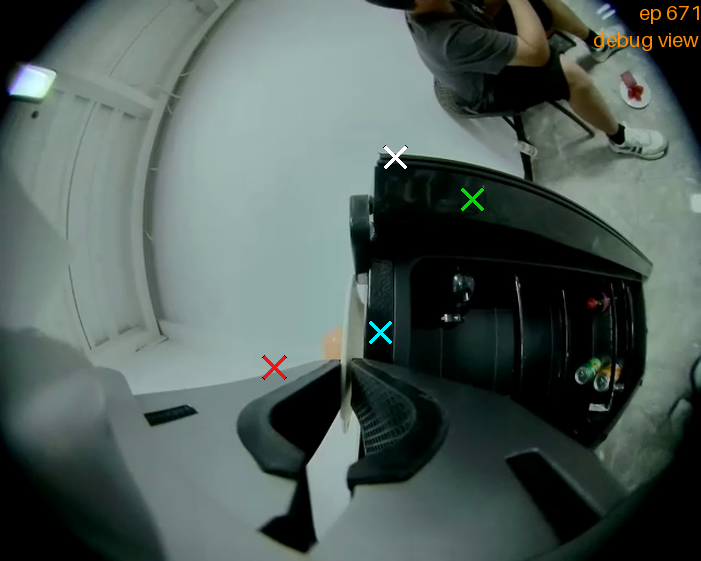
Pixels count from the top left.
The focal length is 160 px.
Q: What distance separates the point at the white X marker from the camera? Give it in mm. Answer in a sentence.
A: I'd say 95 millimeters.
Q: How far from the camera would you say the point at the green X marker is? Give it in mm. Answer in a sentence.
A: It's 98 millimeters away.
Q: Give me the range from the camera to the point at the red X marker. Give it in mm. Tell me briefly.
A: Maybe 869 millimeters.
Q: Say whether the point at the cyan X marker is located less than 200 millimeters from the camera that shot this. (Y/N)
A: Y
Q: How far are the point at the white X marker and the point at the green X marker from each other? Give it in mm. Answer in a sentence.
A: It comes to 64 millimeters.
